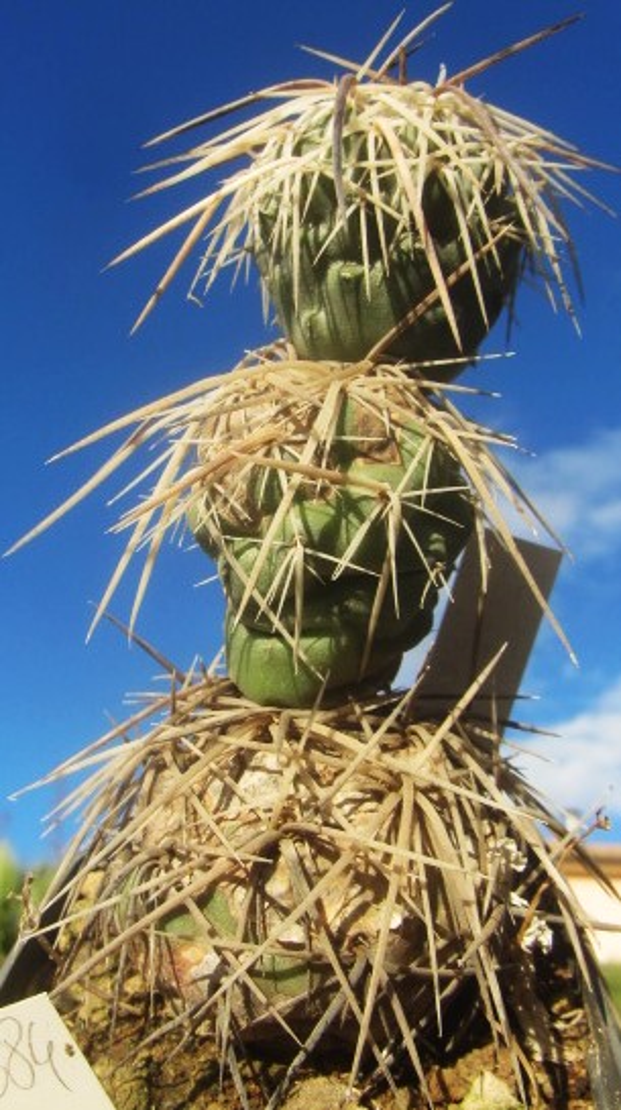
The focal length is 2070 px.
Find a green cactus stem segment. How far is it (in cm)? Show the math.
Position in the image: (336, 561)
Edges: (243, 691), (430, 438)
Size in pixels = sqrt((430 - 243)**2 + (691 - 438)**2) = 315 px
True size ~ 4.0 cm
Distance from the camera = focal length * true size / size in pixels = 2070 * 4.0 / 315 = 26.3 cm
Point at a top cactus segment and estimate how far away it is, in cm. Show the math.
Position in the image: (379, 208)
Edges: (147, 192), (575, 200)
Size in pixels = sqrt((575 - 147)**2 + (200 - 192)**2) = 428 px
True size ~ 5.5 cm
Distance from the camera = focal length * true size / size in pixels = 2070 * 5.5 / 428 = 26.6 cm
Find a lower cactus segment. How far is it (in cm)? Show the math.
Position in the image: (314, 893)
Edges: (70, 856), (583, 937)
Size in pixels = sqrt((583 - 70)**2 + (937 - 856)**2) = 519 px
True size ~ 6.5 cm
Distance from the camera = focal length * true size / size in pixels = 2070 * 6.5 / 519 = 25.9 cm
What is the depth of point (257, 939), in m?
0.25
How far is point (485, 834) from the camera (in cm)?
26.4
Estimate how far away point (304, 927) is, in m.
0.25
